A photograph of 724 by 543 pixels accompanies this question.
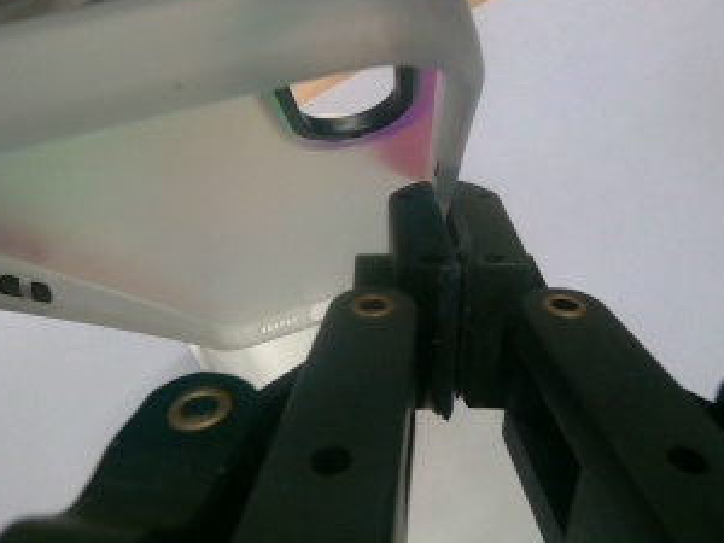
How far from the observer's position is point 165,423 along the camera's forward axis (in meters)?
0.062

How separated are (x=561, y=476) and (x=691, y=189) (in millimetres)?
282

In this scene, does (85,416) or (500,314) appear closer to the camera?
(500,314)

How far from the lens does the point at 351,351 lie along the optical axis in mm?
71

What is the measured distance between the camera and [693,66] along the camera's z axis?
12.57 inches

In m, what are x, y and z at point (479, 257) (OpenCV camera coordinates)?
(0.020, -0.002, 0.088)

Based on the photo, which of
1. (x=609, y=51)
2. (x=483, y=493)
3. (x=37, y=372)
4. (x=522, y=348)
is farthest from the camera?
(x=609, y=51)

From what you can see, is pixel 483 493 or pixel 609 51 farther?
pixel 609 51

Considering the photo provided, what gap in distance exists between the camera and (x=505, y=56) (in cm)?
33.7

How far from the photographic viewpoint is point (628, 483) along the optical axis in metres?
0.050

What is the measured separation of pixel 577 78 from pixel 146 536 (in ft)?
1.149

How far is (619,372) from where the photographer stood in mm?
64

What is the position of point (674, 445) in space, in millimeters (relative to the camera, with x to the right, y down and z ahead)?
(33, 19, 53)

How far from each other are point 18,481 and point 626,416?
28.9cm

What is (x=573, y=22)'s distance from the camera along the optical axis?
1.126 feet

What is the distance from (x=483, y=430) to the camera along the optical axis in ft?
0.796

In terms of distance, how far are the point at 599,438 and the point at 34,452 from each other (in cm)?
28.4

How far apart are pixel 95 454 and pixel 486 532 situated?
18.7 centimetres

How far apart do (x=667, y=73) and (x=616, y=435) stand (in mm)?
345

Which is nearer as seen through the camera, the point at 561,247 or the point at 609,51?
the point at 561,247

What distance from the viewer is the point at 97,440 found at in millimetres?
263

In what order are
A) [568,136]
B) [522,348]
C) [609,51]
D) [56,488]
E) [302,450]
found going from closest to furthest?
1. [302,450]
2. [522,348]
3. [56,488]
4. [568,136]
5. [609,51]

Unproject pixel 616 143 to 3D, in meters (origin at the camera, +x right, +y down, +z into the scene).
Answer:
(0.153, -0.077, 0.302)
